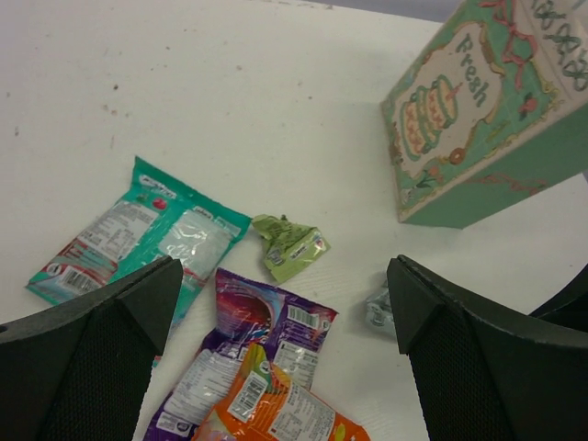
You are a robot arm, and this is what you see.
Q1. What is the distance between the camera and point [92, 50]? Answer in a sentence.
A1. Seen from the camera, point [92, 50] lies at a depth of 43.7 cm.

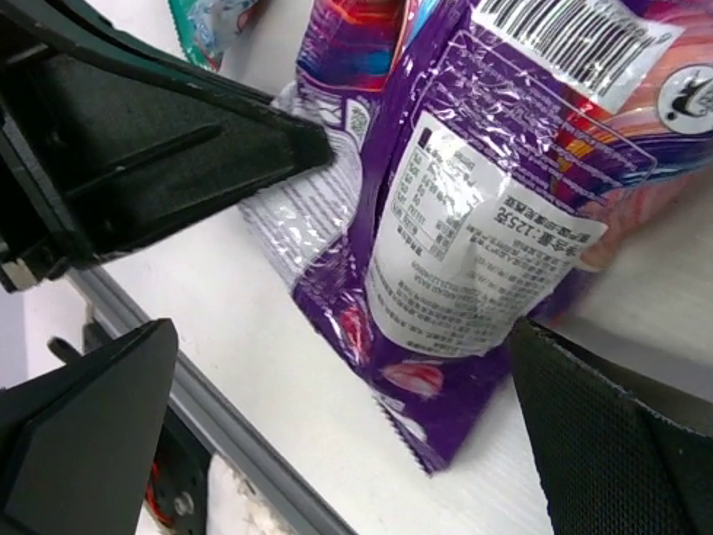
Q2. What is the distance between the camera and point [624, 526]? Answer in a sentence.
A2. Seen from the camera, point [624, 526] lies at a depth of 9.1 cm.

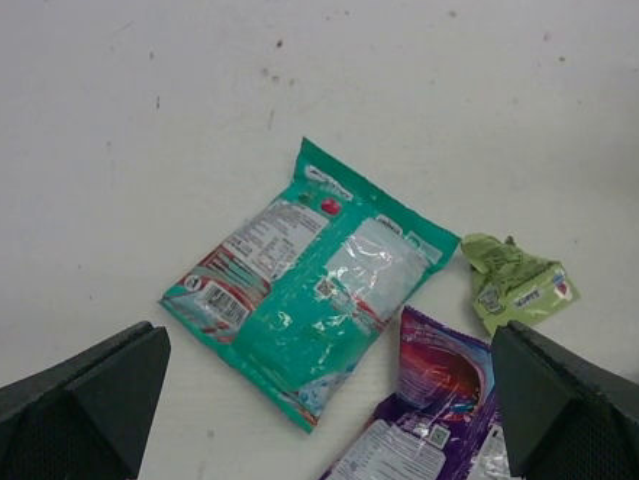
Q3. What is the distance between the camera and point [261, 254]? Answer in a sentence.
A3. Seen from the camera, point [261, 254] lies at a depth of 38.9 cm.

